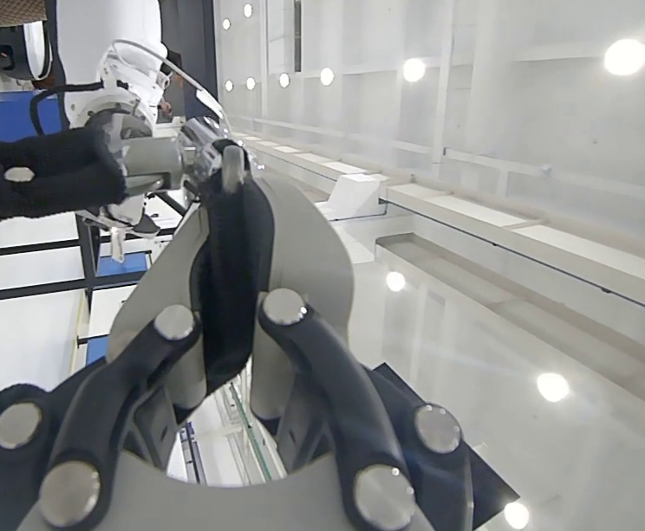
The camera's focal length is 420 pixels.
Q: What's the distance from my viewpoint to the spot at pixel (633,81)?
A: about 362.0 cm
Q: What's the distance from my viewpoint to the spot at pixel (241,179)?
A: about 11.5 cm
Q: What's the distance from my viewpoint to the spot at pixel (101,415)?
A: about 6.5 cm
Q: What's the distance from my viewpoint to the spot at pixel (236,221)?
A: about 11.2 cm
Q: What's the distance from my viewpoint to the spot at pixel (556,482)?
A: about 373.9 cm
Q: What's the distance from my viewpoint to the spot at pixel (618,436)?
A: about 350.5 cm
